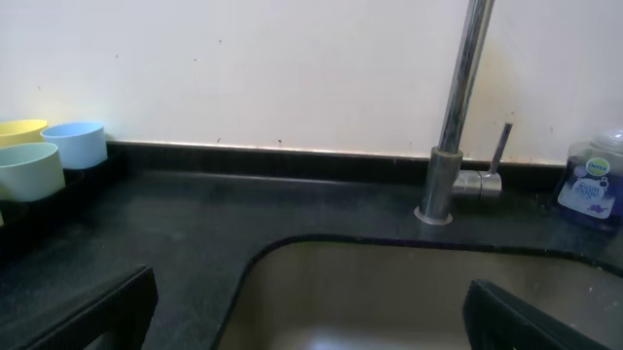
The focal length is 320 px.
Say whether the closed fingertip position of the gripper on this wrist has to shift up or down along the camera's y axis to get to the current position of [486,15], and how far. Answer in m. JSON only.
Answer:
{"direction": "up", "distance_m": 0.199}

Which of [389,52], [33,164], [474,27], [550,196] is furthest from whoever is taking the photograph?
[550,196]

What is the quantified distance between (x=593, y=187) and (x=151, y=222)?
581 mm

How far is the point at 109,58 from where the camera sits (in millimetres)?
481

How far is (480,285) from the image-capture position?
9.0cm

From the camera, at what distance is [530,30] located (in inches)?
16.68

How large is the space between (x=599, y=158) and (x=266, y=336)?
18.07 inches

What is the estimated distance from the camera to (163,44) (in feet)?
1.528

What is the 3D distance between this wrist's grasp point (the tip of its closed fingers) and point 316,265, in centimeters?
27.1

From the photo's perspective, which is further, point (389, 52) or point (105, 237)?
point (389, 52)

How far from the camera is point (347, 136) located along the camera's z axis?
0.507 meters

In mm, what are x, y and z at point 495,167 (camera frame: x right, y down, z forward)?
(237, -13, 403)

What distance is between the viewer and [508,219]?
43.8 cm

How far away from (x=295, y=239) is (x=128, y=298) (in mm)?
319

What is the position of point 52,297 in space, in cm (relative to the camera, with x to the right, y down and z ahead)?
(-24.9, 11.5, 30.5)

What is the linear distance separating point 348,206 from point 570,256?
0.896ft

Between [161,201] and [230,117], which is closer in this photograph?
[161,201]

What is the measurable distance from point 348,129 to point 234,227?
0.231 m

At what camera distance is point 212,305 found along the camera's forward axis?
30.0 centimetres

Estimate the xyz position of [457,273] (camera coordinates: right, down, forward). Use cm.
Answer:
(17.3, 11.2, 37.2)

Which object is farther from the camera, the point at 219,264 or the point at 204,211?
the point at 204,211

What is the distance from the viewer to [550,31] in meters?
0.423

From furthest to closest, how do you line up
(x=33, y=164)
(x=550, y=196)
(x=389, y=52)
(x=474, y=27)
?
(x=550, y=196), (x=389, y=52), (x=33, y=164), (x=474, y=27)

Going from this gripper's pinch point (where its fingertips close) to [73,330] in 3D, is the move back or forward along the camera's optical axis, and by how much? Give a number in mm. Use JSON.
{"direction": "back", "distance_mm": 34}

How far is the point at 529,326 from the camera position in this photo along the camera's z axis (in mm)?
70

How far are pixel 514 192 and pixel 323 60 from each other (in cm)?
36.3

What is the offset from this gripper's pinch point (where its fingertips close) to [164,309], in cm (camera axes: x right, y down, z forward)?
(-13.5, 9.2, 19.6)
